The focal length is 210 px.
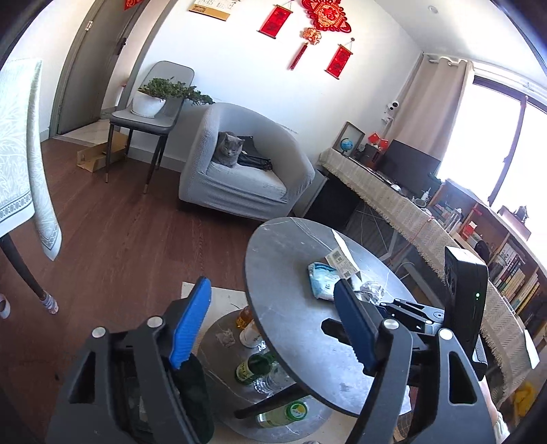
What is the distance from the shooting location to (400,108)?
61.19 inches

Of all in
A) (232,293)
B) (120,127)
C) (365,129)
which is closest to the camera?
(232,293)

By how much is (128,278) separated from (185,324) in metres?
0.802

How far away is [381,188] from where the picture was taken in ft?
3.920

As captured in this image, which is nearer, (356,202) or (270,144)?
(270,144)

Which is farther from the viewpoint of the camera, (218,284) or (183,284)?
(218,284)

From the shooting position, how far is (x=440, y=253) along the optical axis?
0.756m

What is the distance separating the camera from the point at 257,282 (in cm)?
27.3

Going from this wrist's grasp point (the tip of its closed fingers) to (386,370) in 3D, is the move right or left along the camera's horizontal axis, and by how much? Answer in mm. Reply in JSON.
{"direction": "right", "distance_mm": 38}

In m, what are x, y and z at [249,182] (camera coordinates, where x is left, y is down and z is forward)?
(0.121, -0.238, 1.113)

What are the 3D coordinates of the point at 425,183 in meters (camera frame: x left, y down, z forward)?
(-1.118, -0.310, 1.200)

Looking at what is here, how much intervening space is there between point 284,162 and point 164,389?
1360 mm

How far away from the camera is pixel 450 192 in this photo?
3.341 ft

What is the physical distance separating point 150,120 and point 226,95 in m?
0.619

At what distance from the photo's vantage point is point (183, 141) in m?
1.437

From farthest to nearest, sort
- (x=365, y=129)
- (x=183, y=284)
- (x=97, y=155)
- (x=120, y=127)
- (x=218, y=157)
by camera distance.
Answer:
(x=365, y=129) → (x=120, y=127) → (x=97, y=155) → (x=218, y=157) → (x=183, y=284)

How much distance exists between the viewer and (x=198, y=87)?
1.233 metres

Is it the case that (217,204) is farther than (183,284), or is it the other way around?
(217,204)

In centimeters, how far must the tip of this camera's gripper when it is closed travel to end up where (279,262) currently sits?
20.2

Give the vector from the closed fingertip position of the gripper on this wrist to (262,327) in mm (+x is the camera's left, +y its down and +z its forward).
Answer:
(10, 78, 85)

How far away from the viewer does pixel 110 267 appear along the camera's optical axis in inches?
25.65

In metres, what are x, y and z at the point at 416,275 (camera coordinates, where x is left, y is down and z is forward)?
(-0.929, 0.318, 1.090)

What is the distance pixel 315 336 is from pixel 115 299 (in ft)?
2.334

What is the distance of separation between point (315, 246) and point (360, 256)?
16.3 centimetres

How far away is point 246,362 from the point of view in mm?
426

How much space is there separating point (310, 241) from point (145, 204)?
3.384ft

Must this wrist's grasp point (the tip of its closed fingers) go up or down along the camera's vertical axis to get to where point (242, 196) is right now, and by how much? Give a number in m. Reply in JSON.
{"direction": "up", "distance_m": 0.198}
